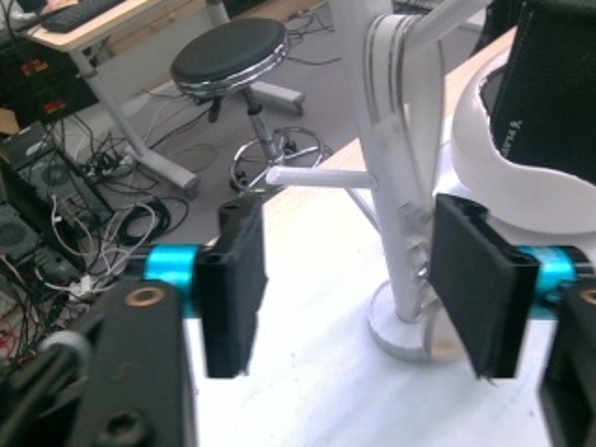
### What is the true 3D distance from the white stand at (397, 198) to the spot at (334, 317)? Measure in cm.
13.4 cm

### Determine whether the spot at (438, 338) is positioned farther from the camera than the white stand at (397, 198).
yep

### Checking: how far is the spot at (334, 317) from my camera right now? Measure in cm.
28.7 cm

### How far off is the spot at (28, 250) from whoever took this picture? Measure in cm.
125.3 cm

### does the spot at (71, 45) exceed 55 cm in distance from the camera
yep

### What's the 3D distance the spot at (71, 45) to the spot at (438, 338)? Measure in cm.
117.5 cm

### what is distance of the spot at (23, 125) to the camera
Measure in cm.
232.1 cm

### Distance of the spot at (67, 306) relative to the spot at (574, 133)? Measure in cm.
139.5 cm

